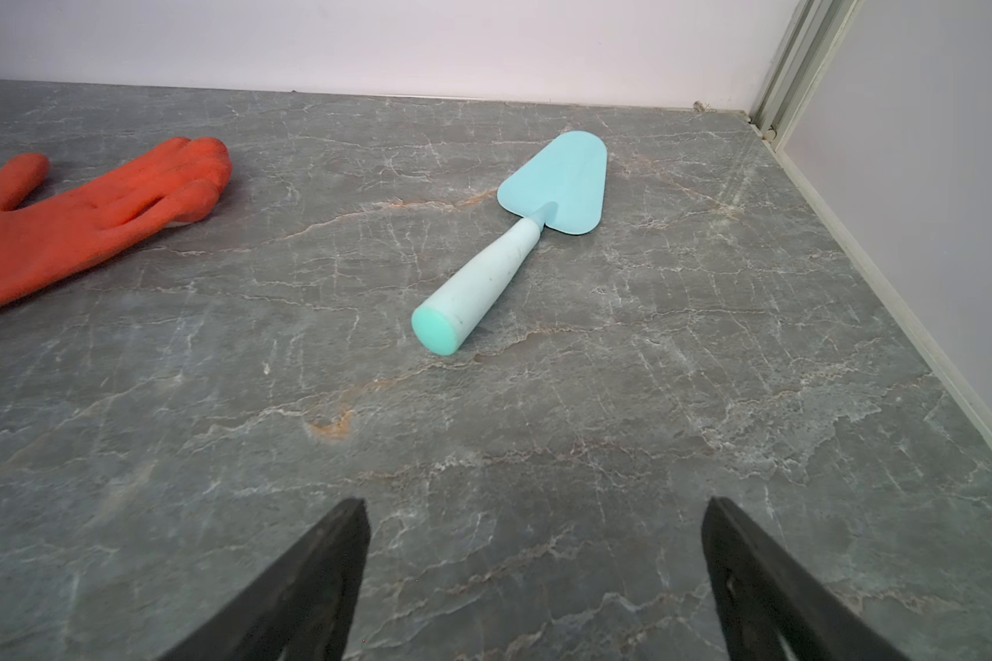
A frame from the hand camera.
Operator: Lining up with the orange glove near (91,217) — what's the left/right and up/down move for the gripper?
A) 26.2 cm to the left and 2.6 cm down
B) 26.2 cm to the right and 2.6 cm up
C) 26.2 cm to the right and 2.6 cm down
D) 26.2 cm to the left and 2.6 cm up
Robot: D
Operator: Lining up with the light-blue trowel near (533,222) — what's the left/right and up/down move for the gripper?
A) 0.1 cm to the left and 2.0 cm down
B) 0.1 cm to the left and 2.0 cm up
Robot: B
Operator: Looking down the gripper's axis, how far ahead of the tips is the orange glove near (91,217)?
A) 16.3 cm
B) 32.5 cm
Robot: A
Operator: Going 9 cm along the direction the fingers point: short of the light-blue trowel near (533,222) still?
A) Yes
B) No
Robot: A
